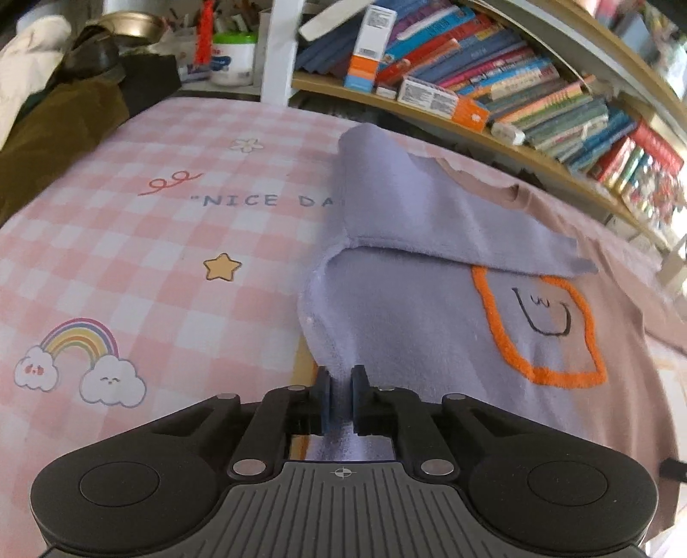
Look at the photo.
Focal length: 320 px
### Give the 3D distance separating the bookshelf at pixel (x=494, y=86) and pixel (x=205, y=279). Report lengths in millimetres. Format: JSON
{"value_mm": 531}

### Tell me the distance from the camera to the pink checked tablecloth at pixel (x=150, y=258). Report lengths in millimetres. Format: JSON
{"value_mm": 195}

